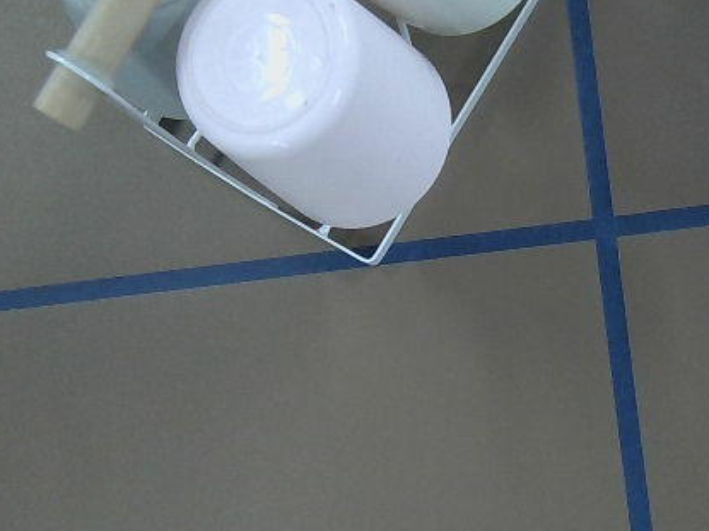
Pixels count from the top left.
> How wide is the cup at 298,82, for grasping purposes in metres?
approximately 0.062 m
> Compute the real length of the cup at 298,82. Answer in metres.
approximately 0.099 m
